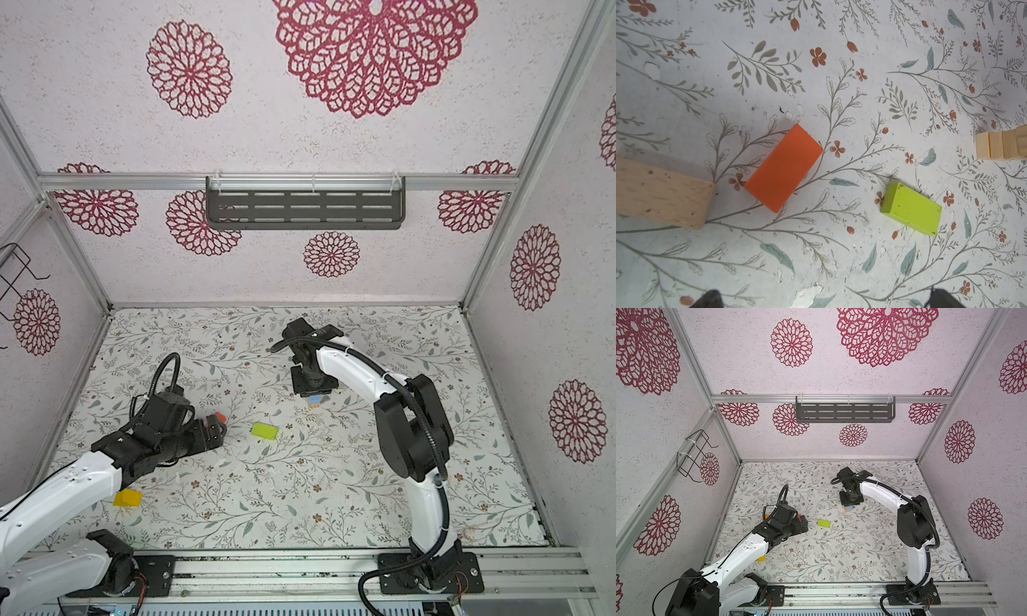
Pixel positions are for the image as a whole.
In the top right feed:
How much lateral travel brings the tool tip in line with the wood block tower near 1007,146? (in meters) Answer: In the left-right direction, the wood block tower near 1007,146 is displaced from the claw by 0.201 m to the right.
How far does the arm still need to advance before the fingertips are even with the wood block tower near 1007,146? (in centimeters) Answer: The forward distance from the fingertips along the gripper's axis to the wood block tower near 1007,146 is 16.9 cm.
